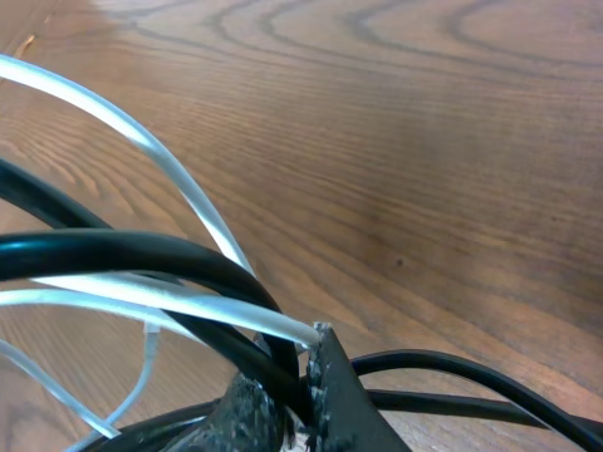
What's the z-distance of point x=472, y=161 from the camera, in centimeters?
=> 27 cm.
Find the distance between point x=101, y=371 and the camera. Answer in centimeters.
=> 33 cm.
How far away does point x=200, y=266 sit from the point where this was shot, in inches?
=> 3 in.
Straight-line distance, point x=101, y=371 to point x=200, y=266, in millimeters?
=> 320 mm.
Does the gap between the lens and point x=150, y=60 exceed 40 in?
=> No.
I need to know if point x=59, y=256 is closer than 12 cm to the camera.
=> Yes.
